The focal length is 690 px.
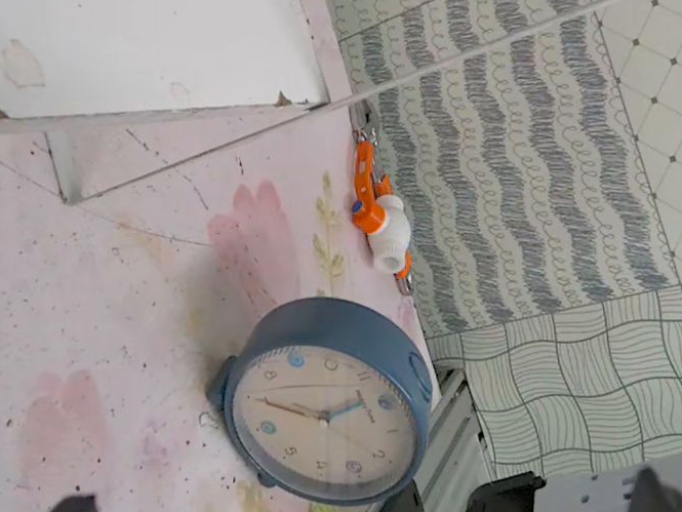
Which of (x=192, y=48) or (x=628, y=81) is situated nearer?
(x=192, y=48)

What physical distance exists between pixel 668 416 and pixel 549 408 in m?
0.125

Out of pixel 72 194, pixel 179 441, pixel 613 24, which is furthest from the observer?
pixel 613 24

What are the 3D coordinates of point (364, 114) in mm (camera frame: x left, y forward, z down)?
(-27, 744, -148)

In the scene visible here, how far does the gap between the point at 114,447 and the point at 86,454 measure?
18 mm

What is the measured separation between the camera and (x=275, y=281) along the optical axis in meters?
0.537

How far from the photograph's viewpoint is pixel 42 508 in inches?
13.35

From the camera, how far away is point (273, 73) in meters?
0.268

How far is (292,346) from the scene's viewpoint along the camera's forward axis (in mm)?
406

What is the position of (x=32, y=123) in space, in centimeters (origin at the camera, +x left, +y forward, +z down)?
(7.5, 17.0, -3.1)

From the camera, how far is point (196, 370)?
0.443 meters

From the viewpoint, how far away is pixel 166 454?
0.410 meters

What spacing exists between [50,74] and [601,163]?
2.136 feet

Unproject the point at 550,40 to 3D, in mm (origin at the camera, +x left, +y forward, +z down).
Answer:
(-226, 711, -219)

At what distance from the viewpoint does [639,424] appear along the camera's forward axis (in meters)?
0.768

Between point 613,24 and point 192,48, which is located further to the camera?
point 613,24

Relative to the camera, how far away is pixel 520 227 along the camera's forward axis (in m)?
0.773

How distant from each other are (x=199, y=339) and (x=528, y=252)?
0.446m

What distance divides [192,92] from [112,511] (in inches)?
9.21

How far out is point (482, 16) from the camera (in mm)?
737

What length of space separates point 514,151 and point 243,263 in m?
0.382

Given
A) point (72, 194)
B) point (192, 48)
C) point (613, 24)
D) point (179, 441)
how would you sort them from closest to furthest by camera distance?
point (192, 48) → point (72, 194) → point (179, 441) → point (613, 24)
